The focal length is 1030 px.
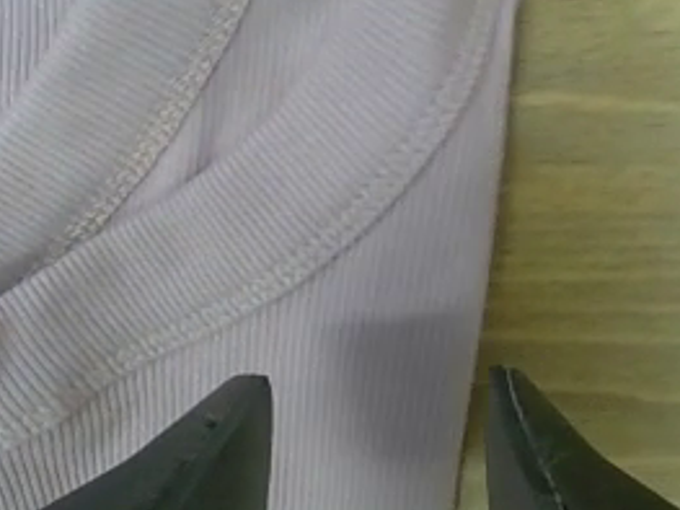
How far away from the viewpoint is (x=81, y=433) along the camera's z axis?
185 millimetres

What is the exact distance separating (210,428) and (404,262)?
6.0 cm

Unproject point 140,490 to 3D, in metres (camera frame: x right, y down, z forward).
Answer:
(-0.019, 0.022, 0.099)

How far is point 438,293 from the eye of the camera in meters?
0.169

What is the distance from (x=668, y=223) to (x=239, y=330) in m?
0.074

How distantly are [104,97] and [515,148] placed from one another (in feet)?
0.224

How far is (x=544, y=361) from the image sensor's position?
17.0 cm

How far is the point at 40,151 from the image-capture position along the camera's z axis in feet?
0.574

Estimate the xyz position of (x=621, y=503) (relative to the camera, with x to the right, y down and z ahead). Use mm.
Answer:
(26, 23, 92)

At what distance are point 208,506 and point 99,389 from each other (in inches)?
3.33

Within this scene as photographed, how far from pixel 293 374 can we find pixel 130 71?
2.26 inches

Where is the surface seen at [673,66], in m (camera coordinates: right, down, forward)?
(0.052, -0.029, 0.156)

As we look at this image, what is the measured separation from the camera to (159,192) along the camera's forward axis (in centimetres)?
17.7

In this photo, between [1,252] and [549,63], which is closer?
[549,63]

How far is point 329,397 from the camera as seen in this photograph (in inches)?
6.96

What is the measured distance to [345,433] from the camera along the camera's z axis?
177 millimetres

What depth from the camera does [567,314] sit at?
16.7 cm

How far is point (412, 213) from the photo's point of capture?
168mm
